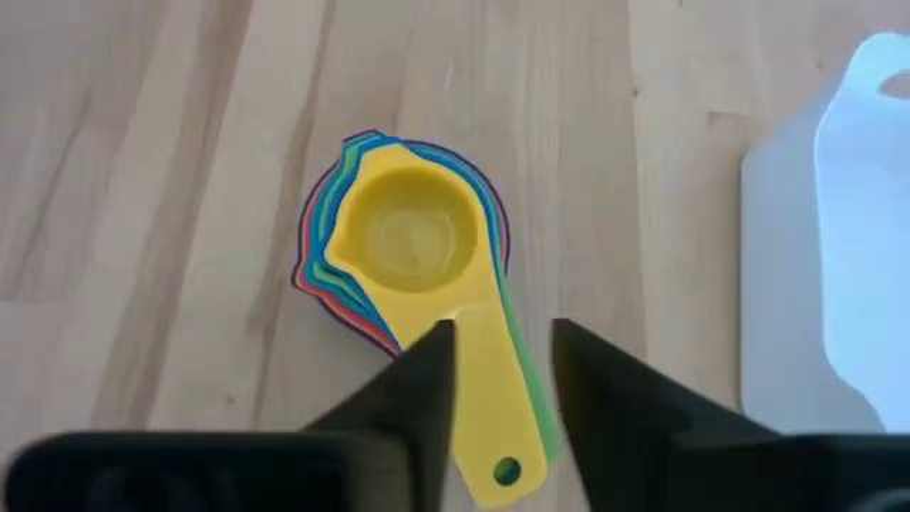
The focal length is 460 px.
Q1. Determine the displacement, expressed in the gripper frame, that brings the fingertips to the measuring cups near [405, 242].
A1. 2.9 centimetres left, 0.1 centimetres up, 6.9 centimetres forward

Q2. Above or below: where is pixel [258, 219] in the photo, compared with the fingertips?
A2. above

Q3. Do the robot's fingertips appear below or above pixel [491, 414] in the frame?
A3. above

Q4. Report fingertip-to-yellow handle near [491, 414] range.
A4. 5.3 centimetres

